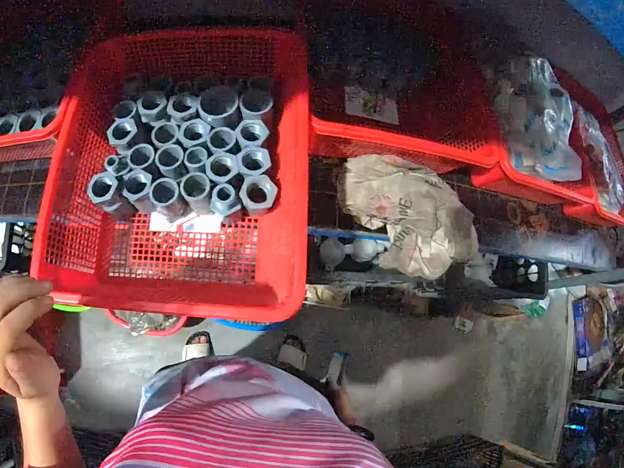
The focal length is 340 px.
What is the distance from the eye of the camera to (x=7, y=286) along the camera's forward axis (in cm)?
14.6

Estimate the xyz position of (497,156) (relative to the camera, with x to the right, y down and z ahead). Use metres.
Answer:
(0.255, -0.111, 0.398)

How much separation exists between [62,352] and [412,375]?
146.9 centimetres

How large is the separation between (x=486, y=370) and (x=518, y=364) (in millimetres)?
281

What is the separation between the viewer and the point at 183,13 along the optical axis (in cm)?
37.7

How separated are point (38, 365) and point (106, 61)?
0.399 m

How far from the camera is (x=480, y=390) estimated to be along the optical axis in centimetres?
138.5

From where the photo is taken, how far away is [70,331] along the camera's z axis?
99.2cm

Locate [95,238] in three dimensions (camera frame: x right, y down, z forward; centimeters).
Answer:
(-26.4, -0.1, 35.1)

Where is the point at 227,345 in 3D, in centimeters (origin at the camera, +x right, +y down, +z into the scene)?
(-31.3, 41.9, 118.4)

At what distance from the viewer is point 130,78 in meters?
0.357

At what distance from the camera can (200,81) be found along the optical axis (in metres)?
0.369

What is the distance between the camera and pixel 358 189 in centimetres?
42.4

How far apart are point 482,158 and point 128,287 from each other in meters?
0.461

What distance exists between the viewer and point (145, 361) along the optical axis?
1089mm

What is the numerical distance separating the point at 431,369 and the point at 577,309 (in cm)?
145.9

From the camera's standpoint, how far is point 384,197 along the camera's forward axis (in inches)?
16.34
